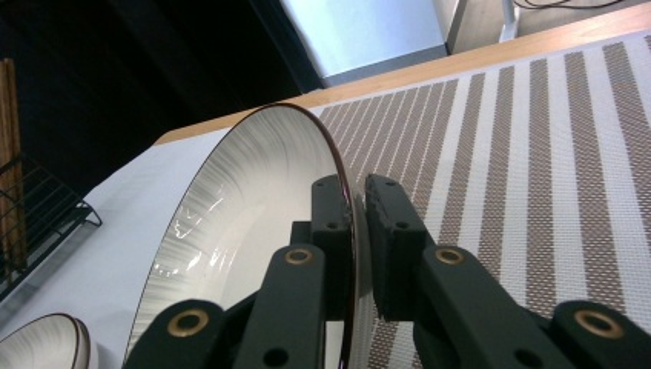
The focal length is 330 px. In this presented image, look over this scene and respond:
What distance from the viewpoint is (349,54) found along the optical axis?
1.867m

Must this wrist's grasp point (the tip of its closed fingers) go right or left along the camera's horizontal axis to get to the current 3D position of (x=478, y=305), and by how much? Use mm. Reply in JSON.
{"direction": "right", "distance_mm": 17}

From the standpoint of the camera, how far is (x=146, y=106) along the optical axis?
4.476 ft

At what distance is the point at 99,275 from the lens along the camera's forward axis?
0.365 metres

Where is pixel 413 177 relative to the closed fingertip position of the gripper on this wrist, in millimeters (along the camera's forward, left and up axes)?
(131, -56, 13)

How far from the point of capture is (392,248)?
0.076m

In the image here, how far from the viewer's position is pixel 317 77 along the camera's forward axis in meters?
2.048

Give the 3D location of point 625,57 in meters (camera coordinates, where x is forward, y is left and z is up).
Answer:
(0.228, -0.208, 0.087)

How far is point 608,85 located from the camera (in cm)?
21.9

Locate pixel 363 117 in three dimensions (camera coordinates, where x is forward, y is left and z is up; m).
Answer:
(0.336, -0.040, 0.067)

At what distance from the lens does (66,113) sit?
1129 mm

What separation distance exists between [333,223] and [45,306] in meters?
0.446

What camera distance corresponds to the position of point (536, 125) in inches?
8.79

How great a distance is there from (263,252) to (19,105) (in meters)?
1.276

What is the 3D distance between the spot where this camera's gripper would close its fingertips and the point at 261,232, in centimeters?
9.1

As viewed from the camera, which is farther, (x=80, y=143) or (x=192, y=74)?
(x=192, y=74)

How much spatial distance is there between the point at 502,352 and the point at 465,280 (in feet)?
0.057

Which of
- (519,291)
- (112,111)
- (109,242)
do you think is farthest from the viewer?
(112,111)

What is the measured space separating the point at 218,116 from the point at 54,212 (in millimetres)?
1228

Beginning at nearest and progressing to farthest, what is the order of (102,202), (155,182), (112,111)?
(155,182) < (102,202) < (112,111)

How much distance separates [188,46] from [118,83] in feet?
1.132

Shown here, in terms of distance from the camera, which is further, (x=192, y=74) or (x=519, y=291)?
(x=192, y=74)

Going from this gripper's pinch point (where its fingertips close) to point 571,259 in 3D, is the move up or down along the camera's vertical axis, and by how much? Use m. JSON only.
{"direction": "down", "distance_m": 0.027}

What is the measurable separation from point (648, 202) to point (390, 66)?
179.4cm

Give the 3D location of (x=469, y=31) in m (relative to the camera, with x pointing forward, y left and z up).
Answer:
(1.736, -0.761, 0.801)

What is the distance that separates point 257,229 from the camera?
0.630 ft
